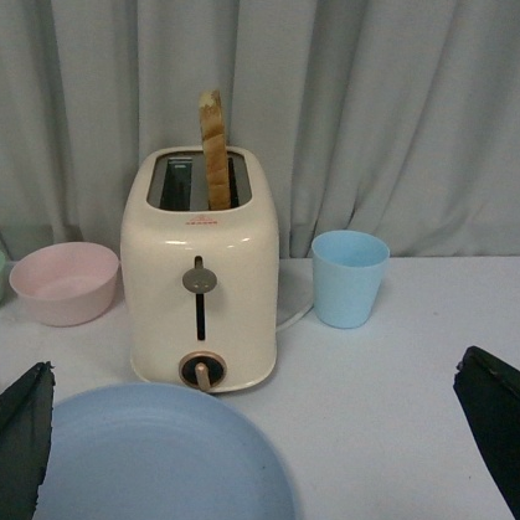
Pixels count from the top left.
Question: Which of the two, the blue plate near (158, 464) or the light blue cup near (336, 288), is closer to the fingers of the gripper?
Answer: blue plate

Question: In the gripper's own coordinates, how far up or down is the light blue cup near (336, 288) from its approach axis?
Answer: 7.9 inches down

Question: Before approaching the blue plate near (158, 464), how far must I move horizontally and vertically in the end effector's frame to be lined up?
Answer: 1.4 inches left, then 9.9 inches down

